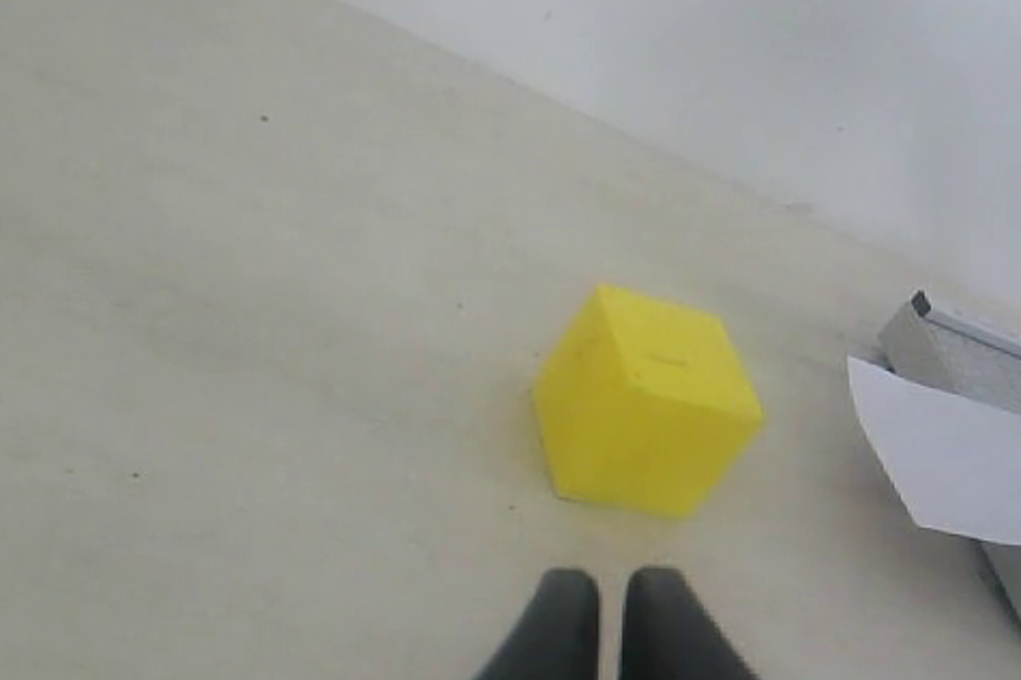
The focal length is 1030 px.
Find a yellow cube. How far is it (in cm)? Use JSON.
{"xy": [644, 402], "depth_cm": 36.6}
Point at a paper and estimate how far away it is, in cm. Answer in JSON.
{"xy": [987, 472], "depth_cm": 50.5}
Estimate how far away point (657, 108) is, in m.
0.679
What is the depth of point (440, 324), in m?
0.438
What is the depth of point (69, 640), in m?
0.268
